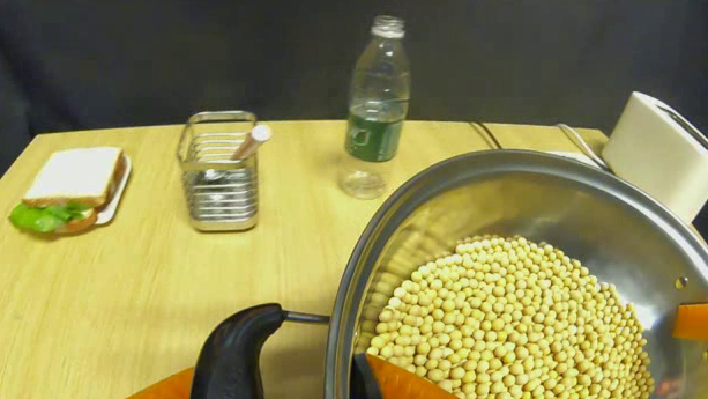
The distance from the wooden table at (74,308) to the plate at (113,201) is 16cm.
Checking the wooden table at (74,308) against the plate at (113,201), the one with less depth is the wooden table.
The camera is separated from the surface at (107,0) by 41cm.
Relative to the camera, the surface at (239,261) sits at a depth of 35cm.
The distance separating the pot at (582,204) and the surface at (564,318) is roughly 9cm.
